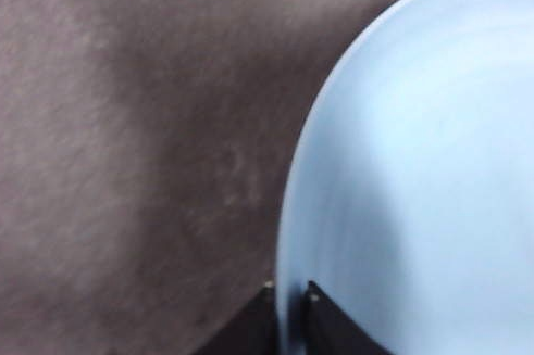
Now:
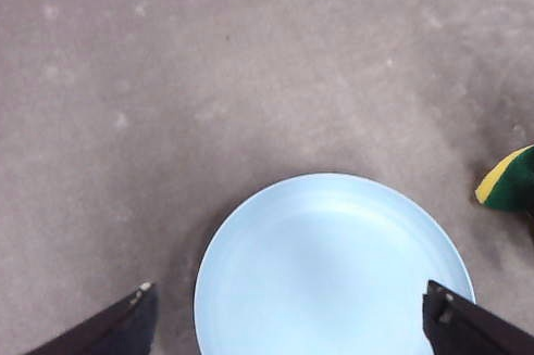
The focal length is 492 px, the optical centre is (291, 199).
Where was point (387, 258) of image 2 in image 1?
out of view
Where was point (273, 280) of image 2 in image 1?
[438, 225]
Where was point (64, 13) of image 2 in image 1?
out of view
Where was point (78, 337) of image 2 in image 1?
on the gripper
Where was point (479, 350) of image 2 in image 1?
on the gripper
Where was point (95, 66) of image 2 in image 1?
out of view
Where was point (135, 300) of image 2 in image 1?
on the gripper
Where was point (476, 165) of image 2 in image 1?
out of view
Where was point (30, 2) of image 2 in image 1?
out of view
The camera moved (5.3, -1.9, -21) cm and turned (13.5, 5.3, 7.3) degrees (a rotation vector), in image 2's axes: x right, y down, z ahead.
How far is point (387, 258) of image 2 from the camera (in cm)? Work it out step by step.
Match in image 1: out of view, so can't triangulate
Depth by eye ~ 39.3 cm
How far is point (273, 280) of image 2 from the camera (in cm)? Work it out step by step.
Match in image 1: (438, 225)
Lens distortion: small
Corrected for the turn = (438, 225) rotated by (-13.5, -5.3, -7.3) degrees = (404, 326)
Shift in x = 404 - 273 = 131 px
Pixels from centre = 404 - 291 = 113 px
Depth = (focal length * move right - pixels from centre * move ahead) / shift = (492 * 5.3 - 113 * (-21)) / 131 = (2607.6 - (-2373)) / 131 = 4980.6 / 131 = 38.0 cm
